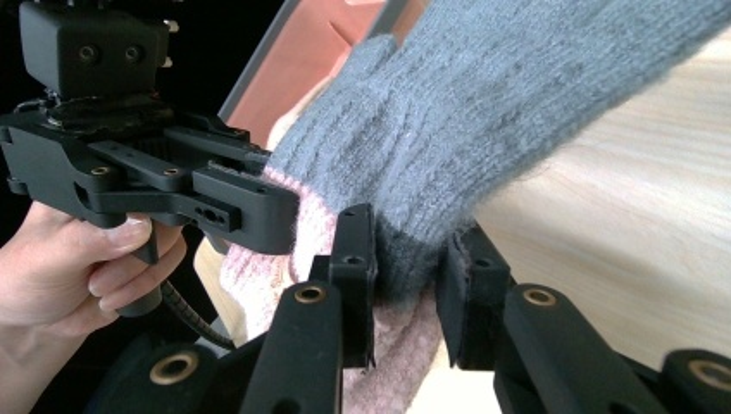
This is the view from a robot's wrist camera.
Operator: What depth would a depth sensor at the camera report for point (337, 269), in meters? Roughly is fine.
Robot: About 0.07 meters.
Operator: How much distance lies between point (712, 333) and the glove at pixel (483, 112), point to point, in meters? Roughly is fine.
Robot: About 0.16 meters.
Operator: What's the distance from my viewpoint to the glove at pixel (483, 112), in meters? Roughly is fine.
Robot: About 0.09 meters.
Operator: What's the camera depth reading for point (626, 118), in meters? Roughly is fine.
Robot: About 0.22 meters.
